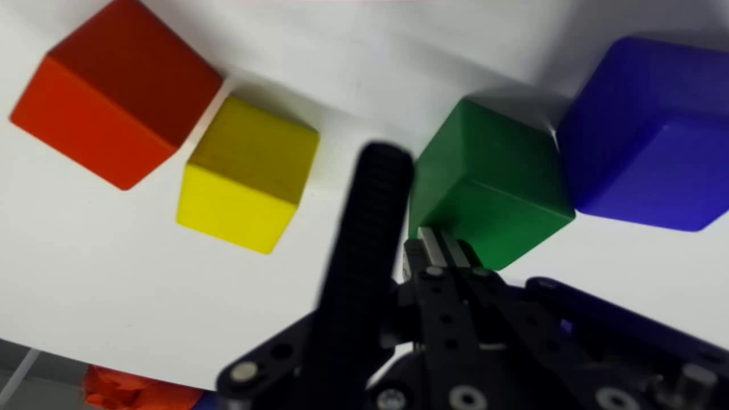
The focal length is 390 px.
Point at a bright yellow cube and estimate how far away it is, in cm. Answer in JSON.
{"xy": [245, 176], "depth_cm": 16.9}
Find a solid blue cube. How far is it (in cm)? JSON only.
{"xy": [654, 137], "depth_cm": 11.9}
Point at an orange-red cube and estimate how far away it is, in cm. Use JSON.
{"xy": [114, 97], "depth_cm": 14.2}
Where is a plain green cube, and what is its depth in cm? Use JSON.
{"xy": [495, 170], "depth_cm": 15.0}
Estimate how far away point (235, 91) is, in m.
0.191
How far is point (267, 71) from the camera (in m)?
0.180
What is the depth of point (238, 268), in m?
0.334
